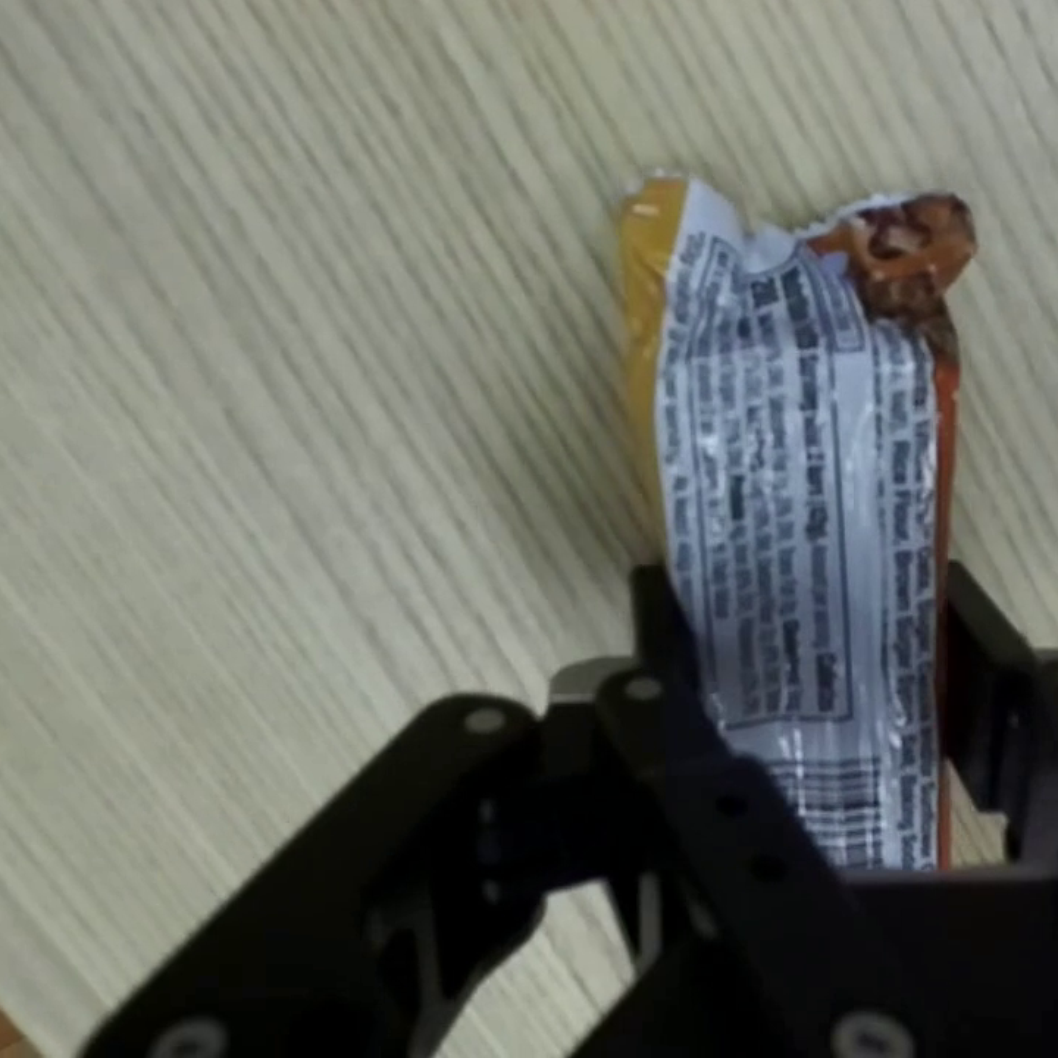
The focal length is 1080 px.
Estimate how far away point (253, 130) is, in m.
0.158
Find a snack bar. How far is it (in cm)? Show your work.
Pixel: (801, 443)
Opposite edges: (650, 517), (948, 529)
Span in pixels = √((948 - 650)² + (529 - 517)²) = 298 px
Physical span ≈ 4.1 cm
Depth = focal length · physical span / span in pixels = 1080 · 4.1 / 298 = 14.9 cm
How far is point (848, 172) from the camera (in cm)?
15.8
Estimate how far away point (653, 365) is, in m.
0.146
